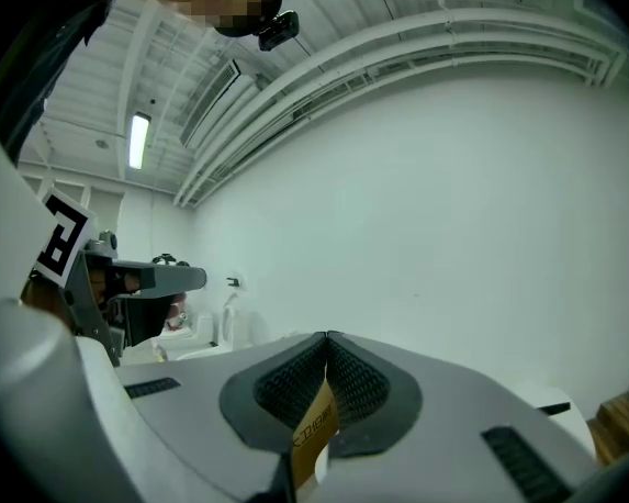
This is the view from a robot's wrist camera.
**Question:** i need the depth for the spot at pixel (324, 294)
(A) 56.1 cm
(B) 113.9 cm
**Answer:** B

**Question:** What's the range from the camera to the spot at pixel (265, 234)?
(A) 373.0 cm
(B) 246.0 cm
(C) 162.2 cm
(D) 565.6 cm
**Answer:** C

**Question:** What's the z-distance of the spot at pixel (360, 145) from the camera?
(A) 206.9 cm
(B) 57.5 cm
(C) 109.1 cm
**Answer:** C

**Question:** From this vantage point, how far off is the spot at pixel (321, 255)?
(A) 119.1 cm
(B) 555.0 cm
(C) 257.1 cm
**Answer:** A

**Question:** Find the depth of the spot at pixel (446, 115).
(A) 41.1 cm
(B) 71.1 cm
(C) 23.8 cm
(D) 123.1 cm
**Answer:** B

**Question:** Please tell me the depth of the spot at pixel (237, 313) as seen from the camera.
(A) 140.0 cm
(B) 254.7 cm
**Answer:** A

